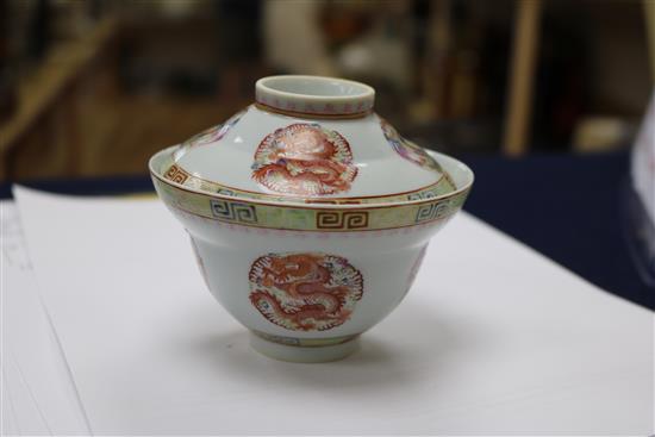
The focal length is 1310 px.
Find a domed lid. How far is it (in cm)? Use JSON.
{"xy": [309, 150], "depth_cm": 43.4}
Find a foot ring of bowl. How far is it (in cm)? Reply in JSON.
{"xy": [304, 350], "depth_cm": 46.0}
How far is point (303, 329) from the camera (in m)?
0.45
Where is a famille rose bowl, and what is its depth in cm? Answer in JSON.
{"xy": [307, 212], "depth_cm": 41.1}
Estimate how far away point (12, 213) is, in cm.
58.1
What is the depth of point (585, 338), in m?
0.49
